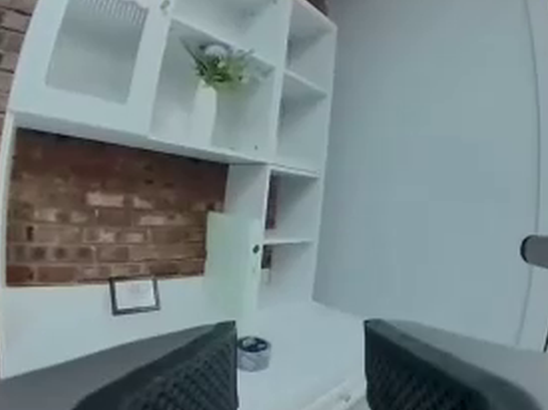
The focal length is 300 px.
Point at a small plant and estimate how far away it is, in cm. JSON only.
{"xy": [224, 68], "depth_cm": 81.5}
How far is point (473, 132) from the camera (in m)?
1.133
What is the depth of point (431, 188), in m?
1.223
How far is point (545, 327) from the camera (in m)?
0.860
